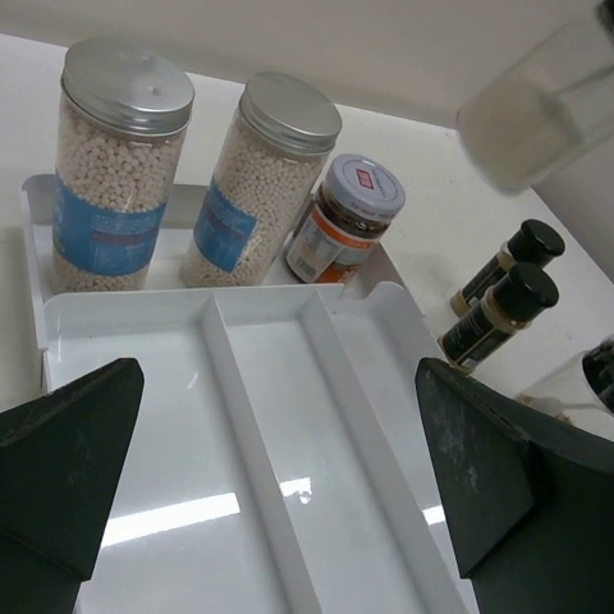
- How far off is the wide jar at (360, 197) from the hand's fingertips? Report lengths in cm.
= 22.2
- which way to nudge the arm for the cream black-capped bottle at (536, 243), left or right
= right
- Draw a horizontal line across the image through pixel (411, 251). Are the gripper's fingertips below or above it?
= below
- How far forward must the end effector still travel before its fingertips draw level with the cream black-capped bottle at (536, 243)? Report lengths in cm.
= 21.7
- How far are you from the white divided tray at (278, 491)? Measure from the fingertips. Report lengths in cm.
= 13.9
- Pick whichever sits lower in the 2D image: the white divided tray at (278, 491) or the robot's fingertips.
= the white divided tray at (278, 491)
